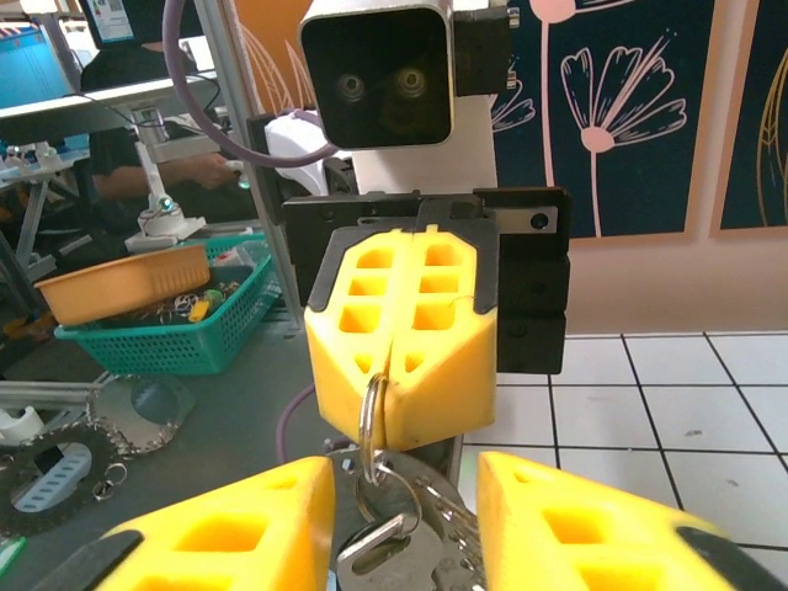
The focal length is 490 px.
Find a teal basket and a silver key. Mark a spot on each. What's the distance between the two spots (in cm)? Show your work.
Teal basket: at (192, 350), depth ≈ 68.4 cm
Silver key: at (387, 560), depth ≈ 11.4 cm
Offset across the image ≈ 28.2 cm
Depth offset = 68.4 - 11.4 = 57.0 cm
Distance = √(offset across the image² + depth offset²) = √(28.2² + 57.0²) = 63.6 cm
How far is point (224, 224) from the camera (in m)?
1.34
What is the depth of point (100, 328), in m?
0.69
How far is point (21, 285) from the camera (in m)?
2.96
